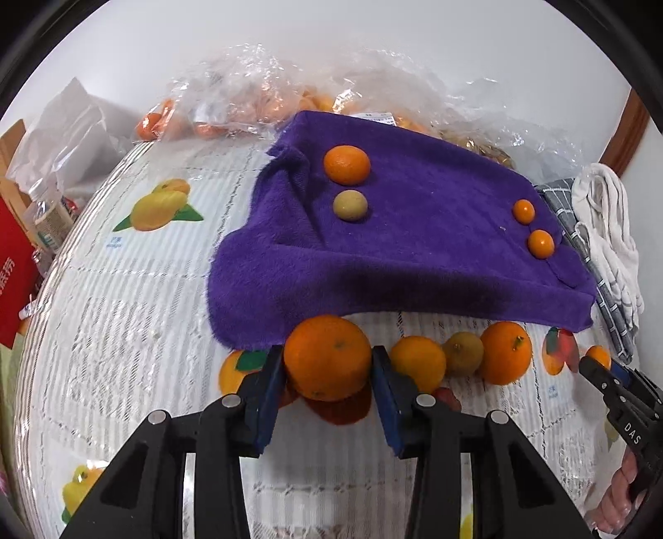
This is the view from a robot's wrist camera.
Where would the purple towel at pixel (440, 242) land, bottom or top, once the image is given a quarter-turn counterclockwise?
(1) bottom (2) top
(2) top
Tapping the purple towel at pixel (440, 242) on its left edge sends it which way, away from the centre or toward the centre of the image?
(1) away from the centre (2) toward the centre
(1) away from the centre
